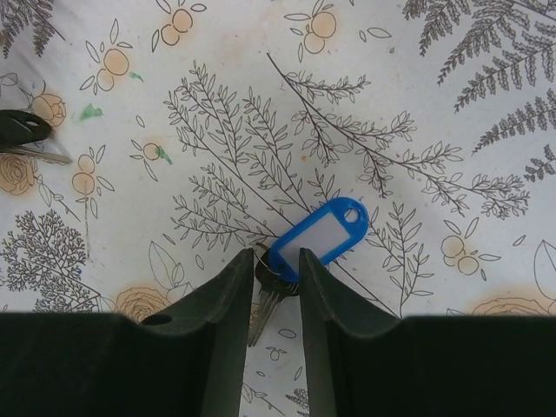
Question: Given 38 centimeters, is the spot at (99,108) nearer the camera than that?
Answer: Yes

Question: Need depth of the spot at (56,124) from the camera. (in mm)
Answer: 166 millimeters

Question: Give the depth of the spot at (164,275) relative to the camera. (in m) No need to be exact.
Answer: 0.17 meters

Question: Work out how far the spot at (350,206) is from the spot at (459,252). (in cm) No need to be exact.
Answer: 5 centimeters

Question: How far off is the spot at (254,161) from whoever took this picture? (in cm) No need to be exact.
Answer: 15 centimeters

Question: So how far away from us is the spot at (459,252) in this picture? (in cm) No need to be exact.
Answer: 14 centimeters

